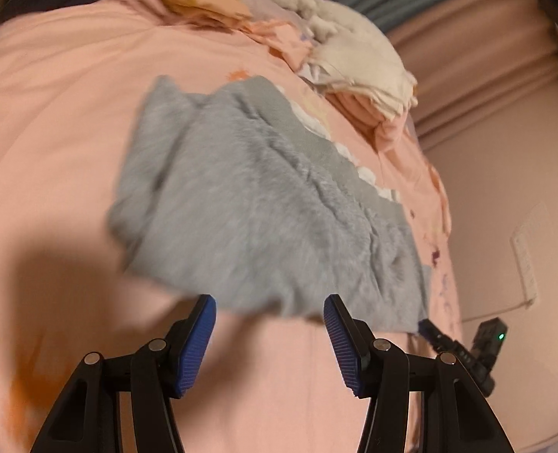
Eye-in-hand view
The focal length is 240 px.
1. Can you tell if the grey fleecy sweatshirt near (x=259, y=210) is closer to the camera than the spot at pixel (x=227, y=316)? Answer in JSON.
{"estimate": false}
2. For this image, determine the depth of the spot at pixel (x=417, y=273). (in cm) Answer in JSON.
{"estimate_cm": 35.8}
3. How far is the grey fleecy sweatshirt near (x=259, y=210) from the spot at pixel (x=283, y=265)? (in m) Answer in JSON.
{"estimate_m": 0.045}
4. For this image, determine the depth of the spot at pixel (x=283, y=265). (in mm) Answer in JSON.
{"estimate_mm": 176}
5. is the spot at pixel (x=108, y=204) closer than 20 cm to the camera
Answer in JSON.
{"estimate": true}
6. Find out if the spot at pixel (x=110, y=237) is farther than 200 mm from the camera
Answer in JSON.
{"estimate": false}
